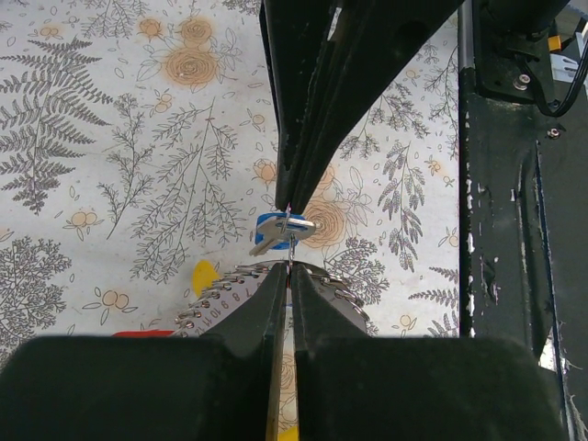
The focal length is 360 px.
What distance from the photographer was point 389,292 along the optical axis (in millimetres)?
245

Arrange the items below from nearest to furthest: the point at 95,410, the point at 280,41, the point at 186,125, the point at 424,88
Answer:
1. the point at 95,410
2. the point at 280,41
3. the point at 186,125
4. the point at 424,88

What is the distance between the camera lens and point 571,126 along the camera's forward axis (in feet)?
1.02

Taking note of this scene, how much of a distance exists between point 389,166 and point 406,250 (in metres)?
0.07

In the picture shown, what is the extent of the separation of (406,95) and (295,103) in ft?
0.80

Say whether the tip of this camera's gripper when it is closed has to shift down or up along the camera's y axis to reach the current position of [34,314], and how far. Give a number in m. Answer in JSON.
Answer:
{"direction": "down", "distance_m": 0.036}

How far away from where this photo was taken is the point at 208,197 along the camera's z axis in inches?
10.08

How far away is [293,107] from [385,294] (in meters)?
0.17

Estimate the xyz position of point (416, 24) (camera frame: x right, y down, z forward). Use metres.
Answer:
(0.027, -0.044, 0.078)

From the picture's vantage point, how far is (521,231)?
0.893 feet

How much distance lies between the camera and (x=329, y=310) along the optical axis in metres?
0.09

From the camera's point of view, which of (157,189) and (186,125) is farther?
(186,125)

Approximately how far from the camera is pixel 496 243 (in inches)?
10.49

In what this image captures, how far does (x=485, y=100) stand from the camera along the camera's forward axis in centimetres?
31.6

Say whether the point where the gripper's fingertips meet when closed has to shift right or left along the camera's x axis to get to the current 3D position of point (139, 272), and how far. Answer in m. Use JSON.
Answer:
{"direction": "left", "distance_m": 0.098}

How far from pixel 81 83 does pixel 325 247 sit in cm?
23.2

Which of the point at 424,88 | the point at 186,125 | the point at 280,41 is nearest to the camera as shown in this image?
the point at 280,41

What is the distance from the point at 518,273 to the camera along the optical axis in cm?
25.9

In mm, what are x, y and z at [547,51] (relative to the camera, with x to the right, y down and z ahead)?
(238, -164, 334)

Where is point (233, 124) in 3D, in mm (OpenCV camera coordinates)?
(-49, -79, 281)

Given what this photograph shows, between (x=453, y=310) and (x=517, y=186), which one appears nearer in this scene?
(x=453, y=310)

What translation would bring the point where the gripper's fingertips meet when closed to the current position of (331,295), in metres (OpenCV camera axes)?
(0.019, 0.011, 0.002)

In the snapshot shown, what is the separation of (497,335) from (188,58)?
0.32 meters

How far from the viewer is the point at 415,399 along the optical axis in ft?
0.10

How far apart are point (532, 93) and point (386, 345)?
1.219 ft

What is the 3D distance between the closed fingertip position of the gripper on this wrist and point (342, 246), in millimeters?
110

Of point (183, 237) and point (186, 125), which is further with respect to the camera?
point (186, 125)
